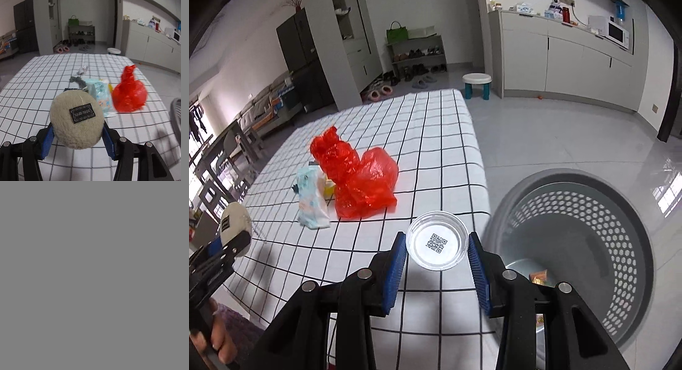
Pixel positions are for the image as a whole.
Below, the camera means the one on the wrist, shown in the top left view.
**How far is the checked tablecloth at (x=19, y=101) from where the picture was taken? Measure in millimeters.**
255 millimeters

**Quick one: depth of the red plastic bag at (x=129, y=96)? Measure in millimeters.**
244 millimeters

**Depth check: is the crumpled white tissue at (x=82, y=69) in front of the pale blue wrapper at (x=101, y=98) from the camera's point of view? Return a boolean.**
False

